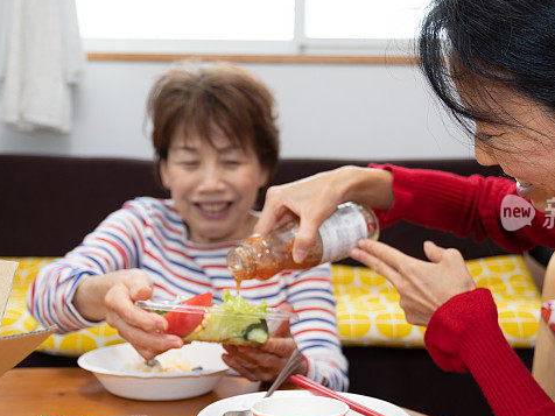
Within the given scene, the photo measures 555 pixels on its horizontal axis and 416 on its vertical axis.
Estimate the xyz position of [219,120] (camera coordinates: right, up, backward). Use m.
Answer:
(-0.13, 0.19, -1.78)

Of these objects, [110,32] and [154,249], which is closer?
[154,249]

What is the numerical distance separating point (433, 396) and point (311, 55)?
156 cm

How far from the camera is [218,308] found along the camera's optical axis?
1.05 metres

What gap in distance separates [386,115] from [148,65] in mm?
998

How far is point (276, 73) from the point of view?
3293mm

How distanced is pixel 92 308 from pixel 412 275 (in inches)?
23.0

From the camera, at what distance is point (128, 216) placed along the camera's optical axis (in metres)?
1.76

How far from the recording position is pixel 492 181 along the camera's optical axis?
1.47 m

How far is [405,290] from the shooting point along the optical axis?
1.07 metres

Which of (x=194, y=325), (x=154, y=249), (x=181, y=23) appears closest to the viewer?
(x=194, y=325)

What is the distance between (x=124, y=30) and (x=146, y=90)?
0.29 metres

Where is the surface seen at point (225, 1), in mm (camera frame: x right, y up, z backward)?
(-216, 862, -3367)

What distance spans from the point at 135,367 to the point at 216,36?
7.73ft

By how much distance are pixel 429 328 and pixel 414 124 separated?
2355mm

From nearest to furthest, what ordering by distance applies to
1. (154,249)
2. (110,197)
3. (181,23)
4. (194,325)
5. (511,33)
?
1. (511,33)
2. (194,325)
3. (154,249)
4. (110,197)
5. (181,23)

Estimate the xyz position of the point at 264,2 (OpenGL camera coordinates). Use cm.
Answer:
(-6, 86, -338)

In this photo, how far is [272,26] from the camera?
11.1ft

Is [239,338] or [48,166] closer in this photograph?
[239,338]

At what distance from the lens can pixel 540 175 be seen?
937mm

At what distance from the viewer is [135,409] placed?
1.06 meters

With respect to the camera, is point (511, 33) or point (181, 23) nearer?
point (511, 33)

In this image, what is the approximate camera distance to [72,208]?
283 cm
